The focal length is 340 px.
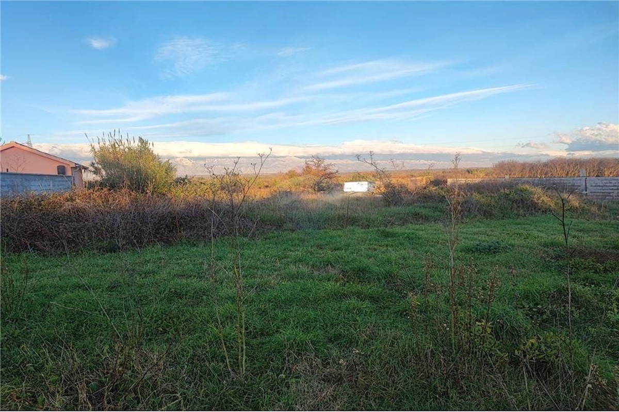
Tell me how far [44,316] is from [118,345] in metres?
1.62

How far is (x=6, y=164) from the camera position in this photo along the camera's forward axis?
14.8 m

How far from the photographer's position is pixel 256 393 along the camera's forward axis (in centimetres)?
228

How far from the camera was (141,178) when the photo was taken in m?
10.5

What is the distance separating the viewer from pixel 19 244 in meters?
6.13

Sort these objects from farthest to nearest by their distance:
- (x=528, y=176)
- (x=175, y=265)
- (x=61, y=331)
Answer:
(x=528, y=176) > (x=175, y=265) > (x=61, y=331)

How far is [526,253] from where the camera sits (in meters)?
5.92

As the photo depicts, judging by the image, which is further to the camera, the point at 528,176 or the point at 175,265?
the point at 528,176

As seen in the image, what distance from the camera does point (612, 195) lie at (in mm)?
14164

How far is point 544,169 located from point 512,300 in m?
20.0

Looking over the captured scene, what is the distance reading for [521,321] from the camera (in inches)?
119

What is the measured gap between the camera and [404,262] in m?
5.23

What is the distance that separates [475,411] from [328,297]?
6.32 feet

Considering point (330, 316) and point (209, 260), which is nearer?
point (330, 316)

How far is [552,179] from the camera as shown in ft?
50.0

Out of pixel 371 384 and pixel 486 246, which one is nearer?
pixel 371 384

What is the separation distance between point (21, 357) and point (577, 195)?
57.8 feet

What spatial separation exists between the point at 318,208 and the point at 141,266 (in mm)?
6397

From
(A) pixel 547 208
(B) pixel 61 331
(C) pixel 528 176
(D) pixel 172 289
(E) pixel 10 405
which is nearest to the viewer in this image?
(E) pixel 10 405

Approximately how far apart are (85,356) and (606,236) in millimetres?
9490

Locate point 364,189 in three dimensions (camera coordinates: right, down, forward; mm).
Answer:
(2654, -778, 16453)

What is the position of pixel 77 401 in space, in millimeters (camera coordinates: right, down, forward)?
(-1423, 1201, 2109)

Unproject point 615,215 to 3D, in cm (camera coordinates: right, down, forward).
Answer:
(1001, 30, 1126)
